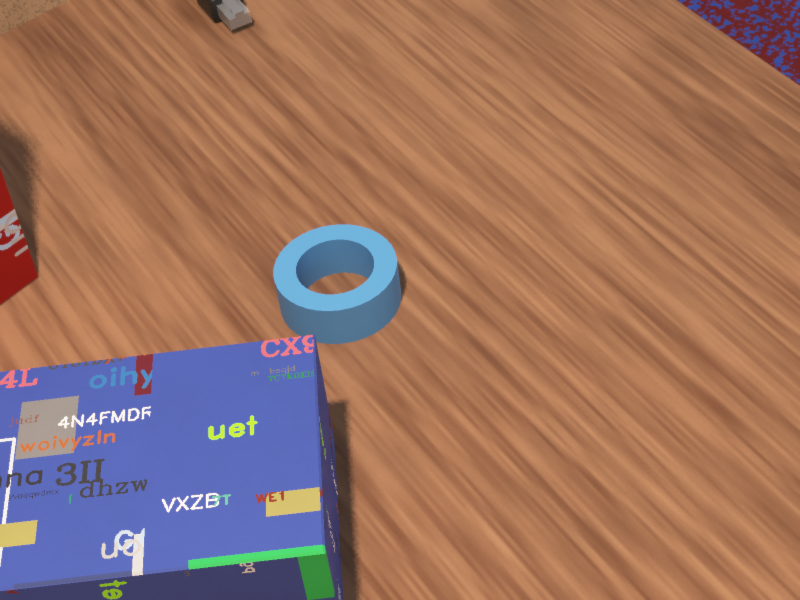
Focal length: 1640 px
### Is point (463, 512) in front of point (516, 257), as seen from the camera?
Yes

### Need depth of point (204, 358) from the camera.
~58.2 centimeters

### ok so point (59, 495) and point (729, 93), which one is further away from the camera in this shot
Point (729, 93)

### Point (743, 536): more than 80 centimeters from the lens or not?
No

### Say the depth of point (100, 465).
~55.1 centimeters

